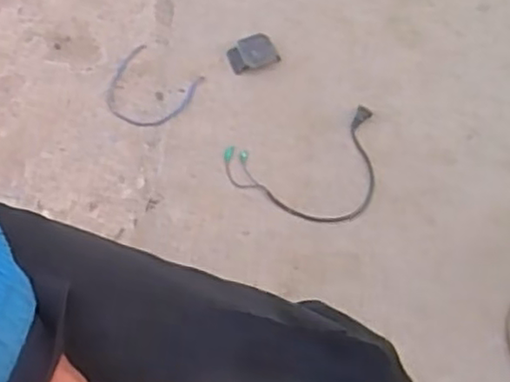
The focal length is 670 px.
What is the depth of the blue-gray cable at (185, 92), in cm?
112.6
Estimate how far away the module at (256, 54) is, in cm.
117.8
